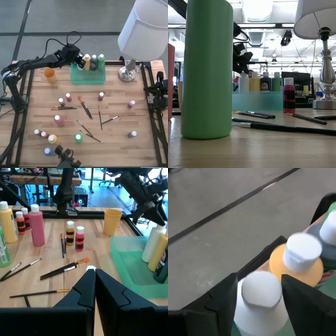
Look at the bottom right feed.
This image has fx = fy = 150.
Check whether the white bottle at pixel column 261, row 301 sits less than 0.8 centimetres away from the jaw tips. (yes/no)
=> No
